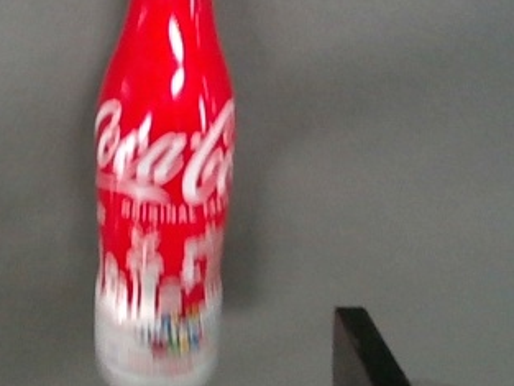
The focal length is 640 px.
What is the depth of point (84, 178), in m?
0.270
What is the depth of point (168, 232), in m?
0.223
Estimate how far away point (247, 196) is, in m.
0.276
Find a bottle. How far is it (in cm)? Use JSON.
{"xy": [166, 101], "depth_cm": 21.2}
